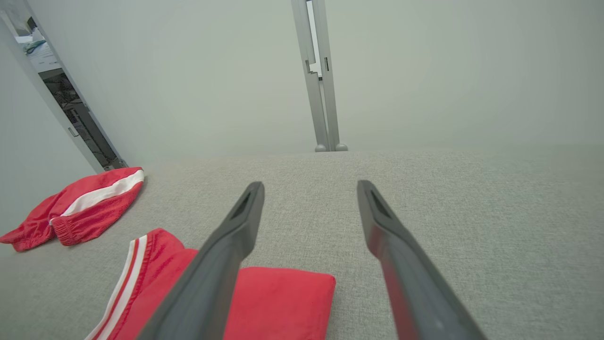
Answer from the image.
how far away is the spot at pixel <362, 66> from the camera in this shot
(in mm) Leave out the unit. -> 624
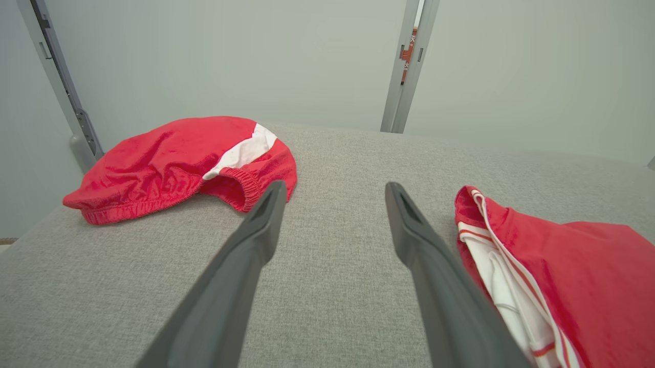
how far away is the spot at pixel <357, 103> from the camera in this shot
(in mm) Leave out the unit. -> 762
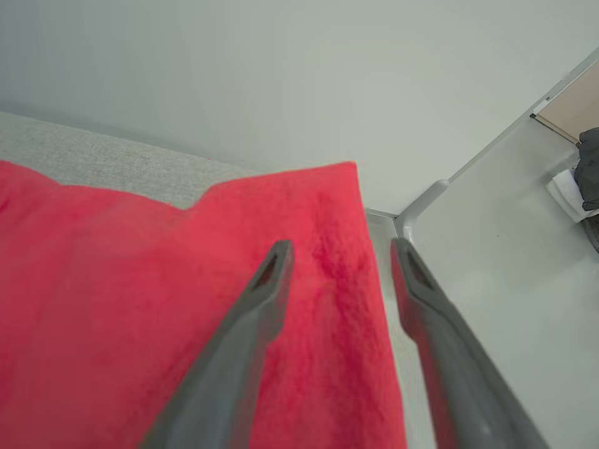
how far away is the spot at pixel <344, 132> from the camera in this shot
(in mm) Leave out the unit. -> 600
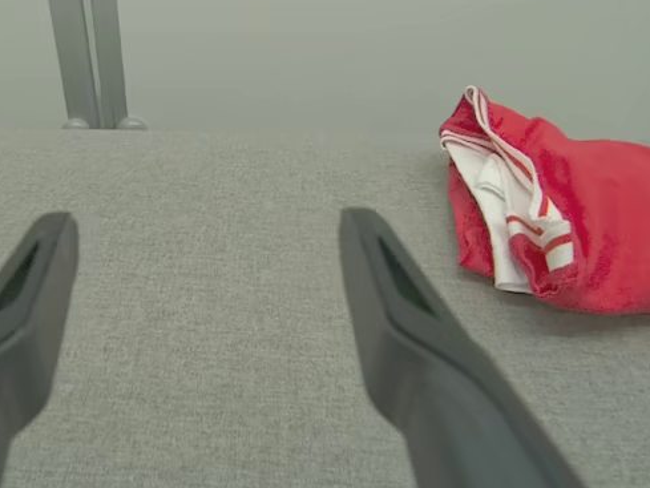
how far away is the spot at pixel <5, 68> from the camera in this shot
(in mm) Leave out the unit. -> 719
